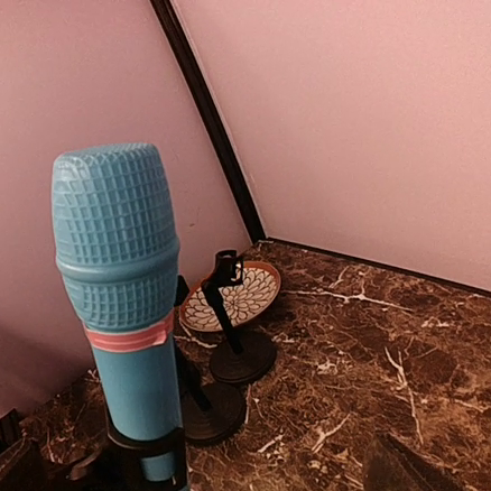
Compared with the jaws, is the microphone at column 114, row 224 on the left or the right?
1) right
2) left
2

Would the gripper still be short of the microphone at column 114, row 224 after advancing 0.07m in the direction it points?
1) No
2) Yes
1

